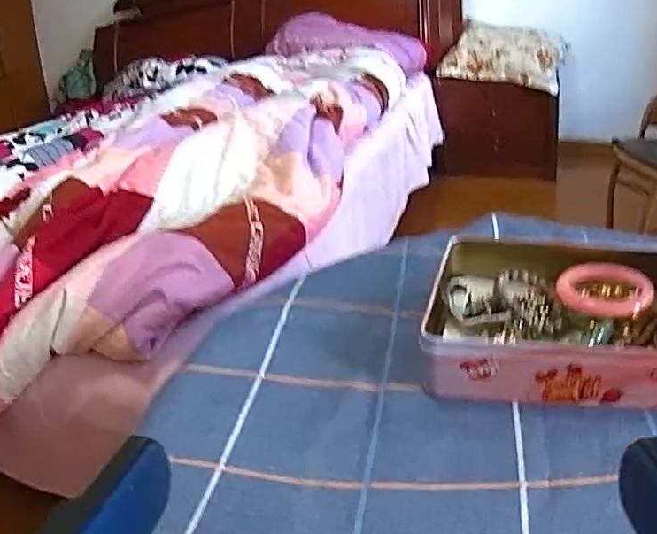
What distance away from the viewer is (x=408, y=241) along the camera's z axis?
0.534 meters

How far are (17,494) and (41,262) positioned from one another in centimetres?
63.0

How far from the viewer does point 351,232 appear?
1.217m

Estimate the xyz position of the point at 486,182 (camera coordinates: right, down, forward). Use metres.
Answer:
(0.667, -0.363, 2.226)

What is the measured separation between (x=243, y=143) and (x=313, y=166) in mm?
147

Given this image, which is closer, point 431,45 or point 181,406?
point 181,406

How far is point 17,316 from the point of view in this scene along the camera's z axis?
724 mm

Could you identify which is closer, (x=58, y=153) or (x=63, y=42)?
(x=58, y=153)

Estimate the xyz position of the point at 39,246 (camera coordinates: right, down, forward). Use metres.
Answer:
(-0.497, -0.038, 0.836)

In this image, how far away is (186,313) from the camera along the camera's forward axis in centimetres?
69.4

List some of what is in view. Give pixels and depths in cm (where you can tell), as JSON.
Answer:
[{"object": "blue checked tablecloth", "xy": [406, 526], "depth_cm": 27.0}, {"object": "bed", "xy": [123, 234]}, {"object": "pink tin", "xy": [566, 380], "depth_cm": 32.1}, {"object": "pink bangle", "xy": [606, 291]}]

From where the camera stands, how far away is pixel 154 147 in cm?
109.4

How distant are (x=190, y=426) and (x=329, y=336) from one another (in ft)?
0.435

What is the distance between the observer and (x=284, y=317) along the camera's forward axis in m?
0.449

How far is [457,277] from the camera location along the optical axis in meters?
0.468

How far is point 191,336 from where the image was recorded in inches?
27.55

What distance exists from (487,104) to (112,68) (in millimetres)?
2029

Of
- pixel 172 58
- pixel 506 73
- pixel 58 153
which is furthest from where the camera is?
pixel 172 58
